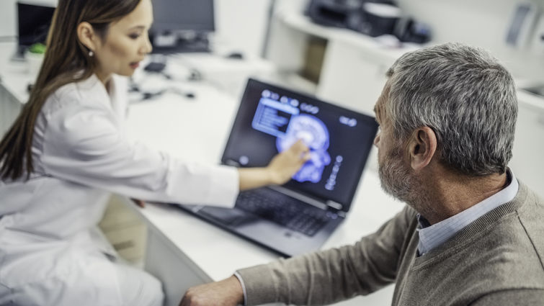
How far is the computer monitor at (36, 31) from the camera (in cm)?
190.5
